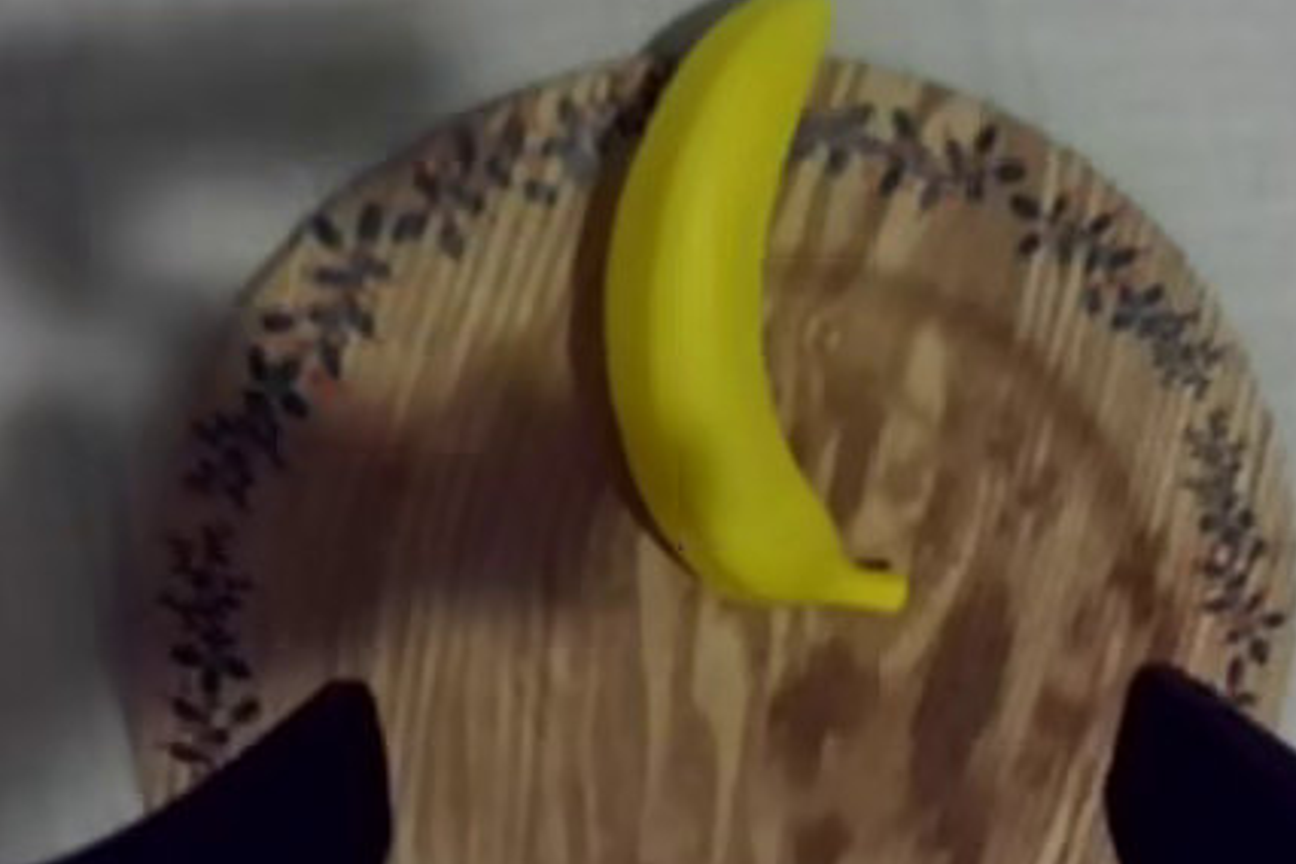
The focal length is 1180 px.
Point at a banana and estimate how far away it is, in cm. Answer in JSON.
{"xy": [713, 351], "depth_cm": 27.6}
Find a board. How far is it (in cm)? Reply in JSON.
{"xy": [981, 716], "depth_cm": 32.9}
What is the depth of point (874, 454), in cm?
31.9
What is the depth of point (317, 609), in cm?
29.2
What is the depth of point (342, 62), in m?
0.294
